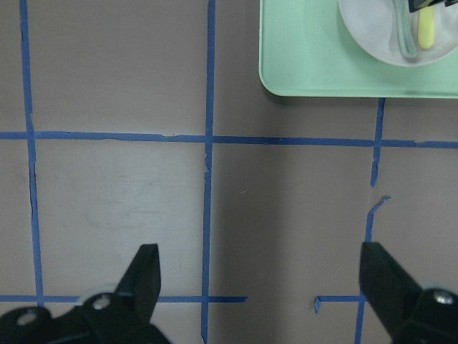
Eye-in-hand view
> from the fingertips, is the plate near <369, 21> under 90 centimeters away
(A) Yes
(B) No
A
